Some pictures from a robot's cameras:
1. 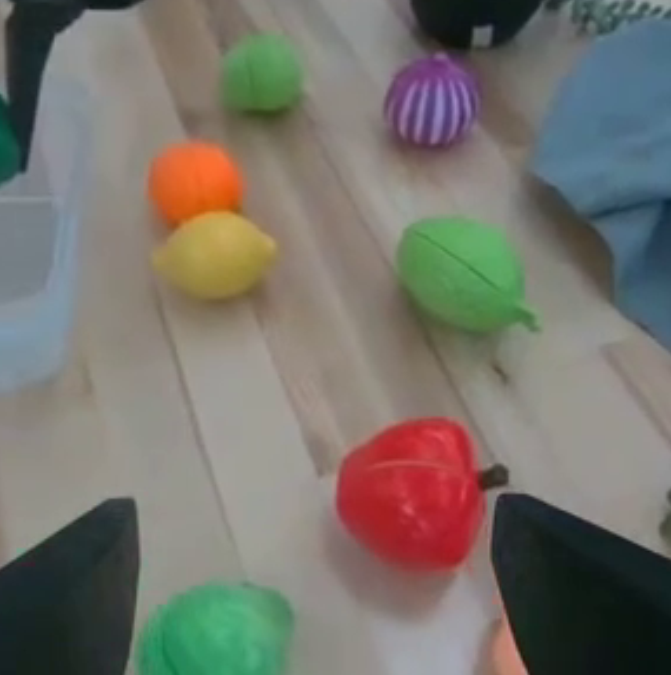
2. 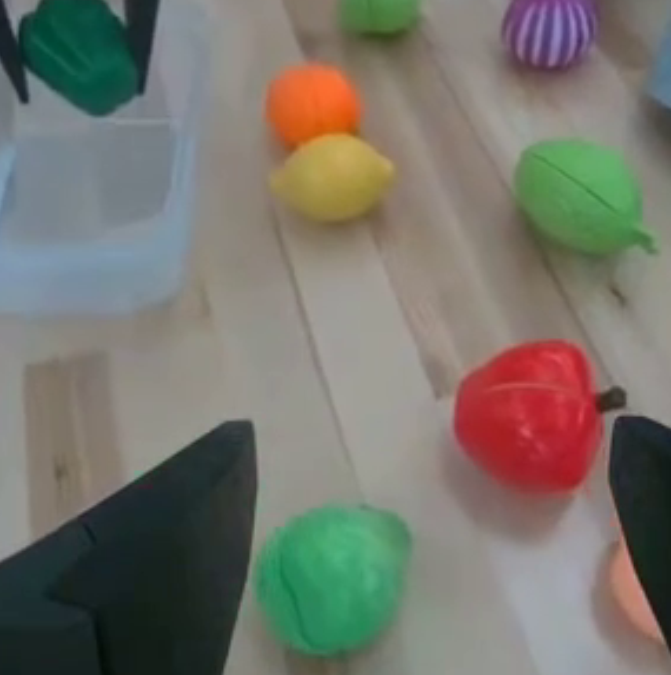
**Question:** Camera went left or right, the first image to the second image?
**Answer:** left

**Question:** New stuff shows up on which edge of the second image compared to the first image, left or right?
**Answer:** left

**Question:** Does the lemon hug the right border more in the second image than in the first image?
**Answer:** yes

